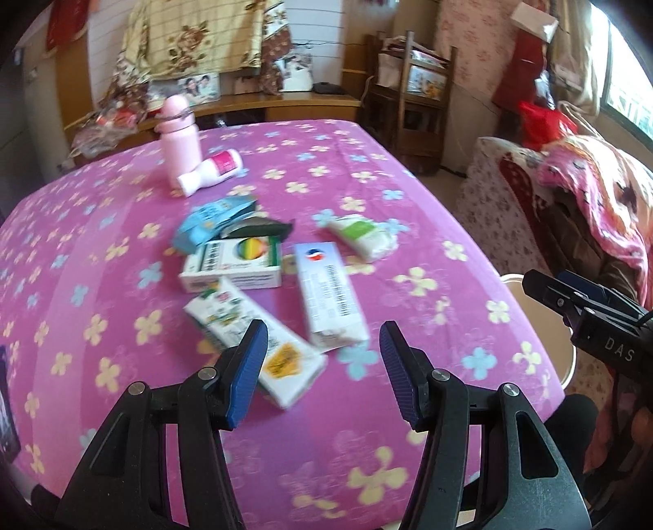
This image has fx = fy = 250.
Q: Can you see whether pixel column 309, row 222 or the blue packet seen at column 212, row 221 is farther from the camera?
A: It would be pixel column 309, row 222.
Q: Compared with the white bottle seen at column 212, row 171, is the green-and-white box seen at column 235, row 263 farther from the camera? Yes or no?
A: no
Q: Report the depth value at the long white box seen at column 328, row 294.
A: It's 23.3cm away.
Q: Tell which is farther away: the yellow-marked carton seen at column 284, row 360 or the tissue pack seen at column 362, row 236.
A: I'd go with the tissue pack.
Q: What's the z-distance of pixel column 234, row 342 from the camera?
A: Its depth is about 17.2cm.
Q: Of the two, the pink bottle seen at column 179, row 139 and the pink flowered table seen at column 367, row 171, which is closest to the camera?
A: The pink bottle, by the look of it.
Q: Depth estimate for pixel column 332, row 394, please.
A: It's roughly 18.8cm from the lens.
Q: Verify: pixel column 331, row 142 has smaller depth from the camera than pixel column 333, row 101. Yes or no?
A: yes
